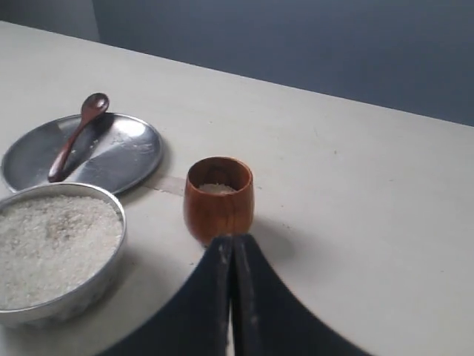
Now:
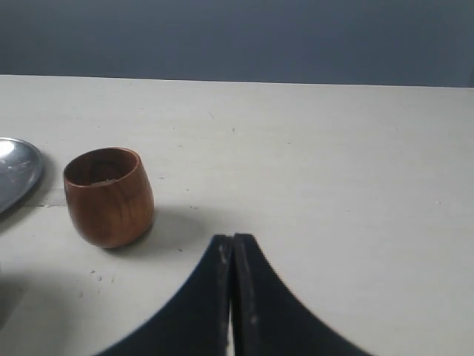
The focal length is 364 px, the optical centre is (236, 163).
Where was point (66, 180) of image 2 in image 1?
[188, 181]
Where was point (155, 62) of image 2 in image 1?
[268, 62]
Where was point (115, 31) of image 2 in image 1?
[237, 27]
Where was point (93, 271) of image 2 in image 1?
[192, 264]
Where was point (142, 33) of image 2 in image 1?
[262, 32]
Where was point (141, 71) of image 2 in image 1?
[252, 67]
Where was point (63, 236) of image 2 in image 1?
[171, 222]
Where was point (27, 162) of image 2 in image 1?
[150, 144]
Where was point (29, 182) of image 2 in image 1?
[152, 166]
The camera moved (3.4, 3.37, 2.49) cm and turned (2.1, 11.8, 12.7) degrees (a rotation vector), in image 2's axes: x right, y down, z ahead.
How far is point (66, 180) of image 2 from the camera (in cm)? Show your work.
Same point in image 1: (188, 181)
Lens distortion: small
With the camera's turn undone = (188, 181) rotated by (-2.1, -11.8, -12.7) degrees = (116, 215)
Shift in x = 116 − 66 = 50 px
Pixels from centre = 116 − 236 = -120 px
Depth = (focal length × move right − pixels from centre × move ahead) / shift = (364 × 3.4 − (-120) × 2.49) / 50 = (1237.6 − (-298.8)) / 50 = 1536.4 / 50 = 30.7 cm
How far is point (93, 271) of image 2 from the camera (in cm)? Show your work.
Same point in image 1: (192, 264)
Lens distortion: small
With the camera's turn undone = (192, 264) rotated by (-2.1, -11.8, -12.7) degrees = (139, 299)
Shift in x = 139 − 93 = 46 px
Pixels from centre = 139 − 236 = -97 px
Depth = (focal length × move right − pixels from centre × move ahead) / shift = (364 × 3.4 − (-97) × 2.49) / 46 = (1237.6 − (-241.53)) / 46 = 1479.13 / 46 = 32.2 cm
